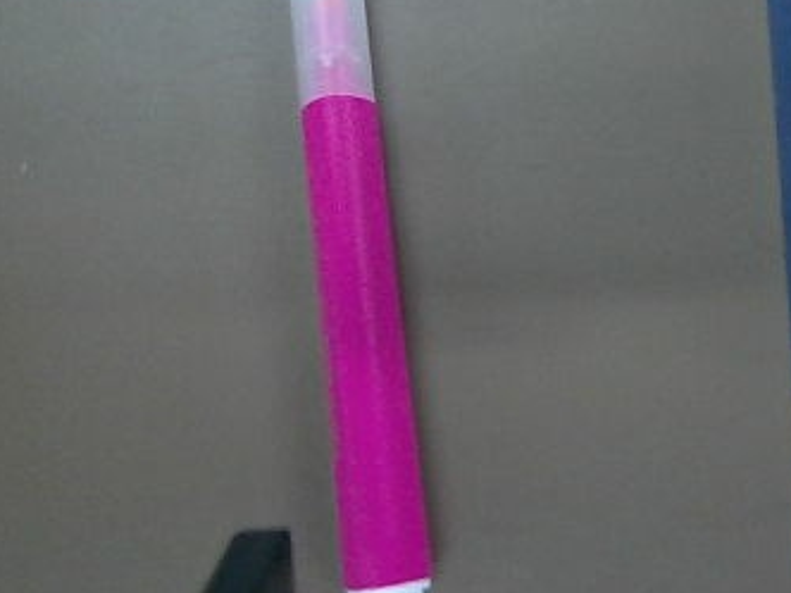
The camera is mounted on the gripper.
Looking down the gripper's axis, how far ahead of the tips is the pink pen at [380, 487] (centimetres)? Tell me briefly.
=> That'd be 4.1 cm.
Compute the lateral displacement of the pink pen from the center of the fingertips. Answer in centimetres. Tell me briefly.
=> From here, 3.8 cm left.
